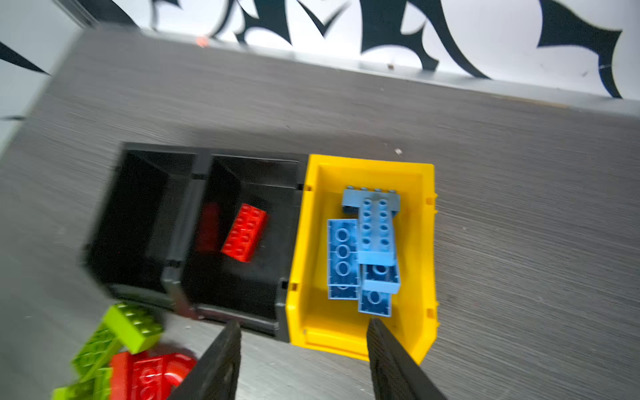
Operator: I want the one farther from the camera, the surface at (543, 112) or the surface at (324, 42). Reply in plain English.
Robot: The surface at (324, 42) is the more distant one.
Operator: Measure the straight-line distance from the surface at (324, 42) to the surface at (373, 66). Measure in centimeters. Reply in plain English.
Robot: Close to 9.2 cm.
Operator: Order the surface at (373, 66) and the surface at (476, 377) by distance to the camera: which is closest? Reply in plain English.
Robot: The surface at (476, 377) is in front.
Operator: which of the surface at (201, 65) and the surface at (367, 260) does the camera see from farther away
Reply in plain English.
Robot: Probably the surface at (201, 65).
